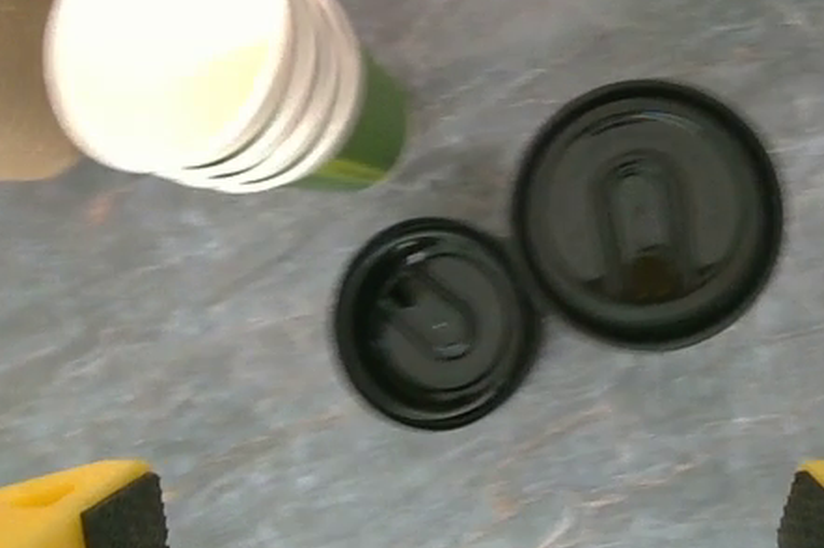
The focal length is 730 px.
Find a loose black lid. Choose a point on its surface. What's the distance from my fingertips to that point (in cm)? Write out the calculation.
Where the fingertips would meet: at (472, 493), depth ≈ 9.3 cm
Loose black lid: at (435, 321), depth ≈ 32.3 cm
Ahead = object depth - fingertip depth = 32.3 - 9.3 = 23.0 cm
Right of the fingertips ≈ -1.6 cm
Down from the fingertips ≈ 1.0 cm
Distance = √(ahead² + right² + down²) = √(23.0² + (-1.6)² + 1.0²) = 23.1 cm
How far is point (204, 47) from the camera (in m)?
0.232
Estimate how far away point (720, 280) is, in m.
0.216
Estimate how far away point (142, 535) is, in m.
0.088
